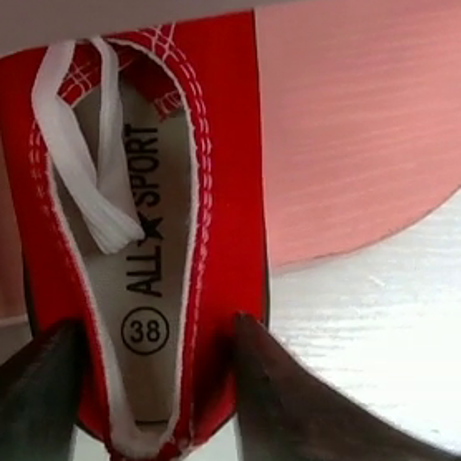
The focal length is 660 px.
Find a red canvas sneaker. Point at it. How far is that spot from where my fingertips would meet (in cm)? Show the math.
Where the fingertips would meet: at (155, 333), depth ≈ 14.9 cm
Red canvas sneaker: at (130, 128), depth ≈ 14.5 cm
Forward = object depth - fingertip depth = 14.5 - 14.9 = -0.4 cm
Right of the fingertips ≈ -0.6 cm
Down from the fingertips ≈ -4.6 cm
Distance = sqrt(forward^2 + right^2 + down^2) = sqrt((-0.4)^2 + (-0.6)^2 + (-4.6)^2) = 4.7 cm
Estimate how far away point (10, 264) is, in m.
0.199
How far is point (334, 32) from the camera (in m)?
0.213
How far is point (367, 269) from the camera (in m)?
0.229
